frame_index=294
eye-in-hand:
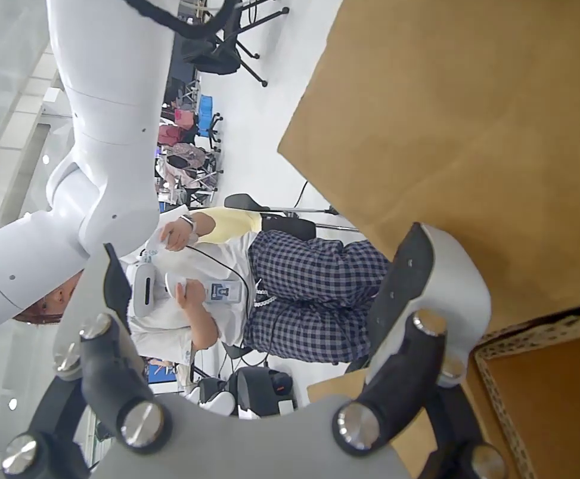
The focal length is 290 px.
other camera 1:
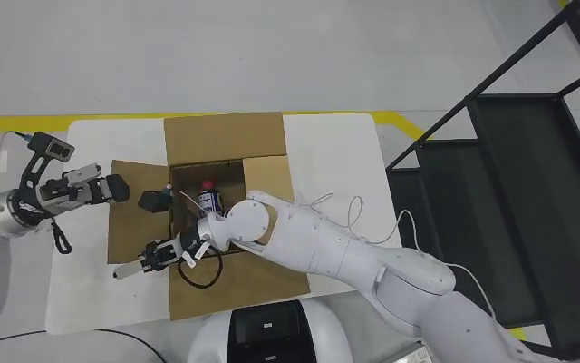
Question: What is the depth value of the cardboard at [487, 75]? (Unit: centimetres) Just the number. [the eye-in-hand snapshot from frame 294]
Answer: 9.8

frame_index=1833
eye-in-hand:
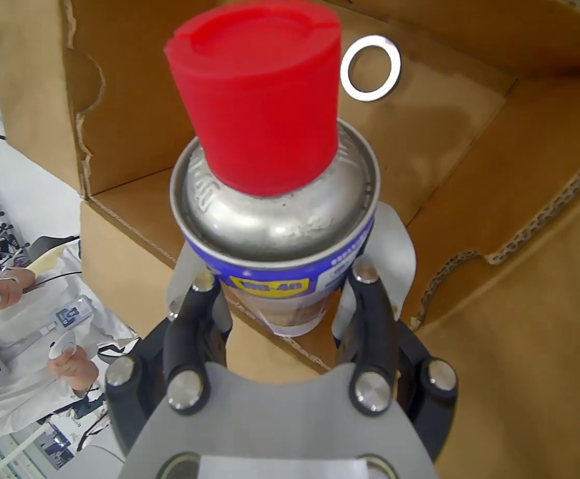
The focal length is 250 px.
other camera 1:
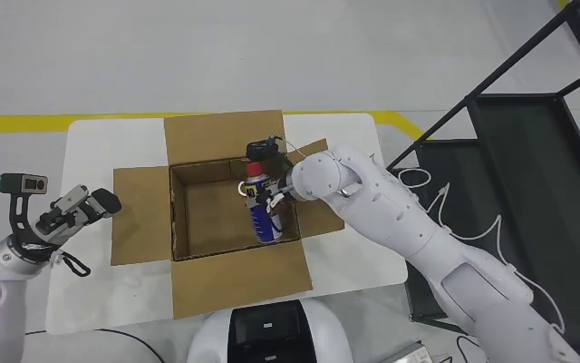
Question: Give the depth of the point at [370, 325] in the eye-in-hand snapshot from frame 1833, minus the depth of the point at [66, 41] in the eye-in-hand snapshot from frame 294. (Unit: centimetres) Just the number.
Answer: -9.1

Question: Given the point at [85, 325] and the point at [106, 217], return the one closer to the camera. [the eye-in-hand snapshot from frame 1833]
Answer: point at [106, 217]

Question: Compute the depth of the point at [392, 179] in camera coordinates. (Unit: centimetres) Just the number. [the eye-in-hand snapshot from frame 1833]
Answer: 24.2

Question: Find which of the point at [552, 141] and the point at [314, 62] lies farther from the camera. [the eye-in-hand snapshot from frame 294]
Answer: point at [314, 62]

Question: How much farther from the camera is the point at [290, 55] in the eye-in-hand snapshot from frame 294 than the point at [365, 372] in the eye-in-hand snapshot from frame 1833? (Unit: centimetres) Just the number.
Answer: 196.8

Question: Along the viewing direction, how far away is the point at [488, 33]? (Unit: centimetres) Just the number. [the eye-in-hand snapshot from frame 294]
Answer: 9.3

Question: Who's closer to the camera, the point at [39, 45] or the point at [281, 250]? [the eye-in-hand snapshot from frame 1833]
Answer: point at [281, 250]

